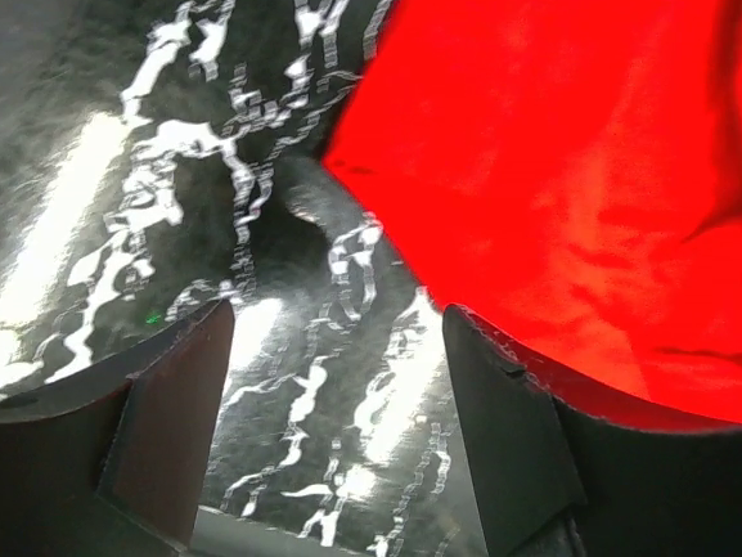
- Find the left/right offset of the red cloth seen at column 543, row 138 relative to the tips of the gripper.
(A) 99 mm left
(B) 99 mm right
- (B) 99 mm right
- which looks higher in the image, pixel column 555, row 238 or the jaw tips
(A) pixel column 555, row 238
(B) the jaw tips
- (A) pixel column 555, row 238
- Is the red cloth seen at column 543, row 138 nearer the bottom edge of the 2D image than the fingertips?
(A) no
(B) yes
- (A) no
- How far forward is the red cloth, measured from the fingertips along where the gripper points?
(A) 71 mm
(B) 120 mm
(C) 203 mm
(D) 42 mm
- (B) 120 mm
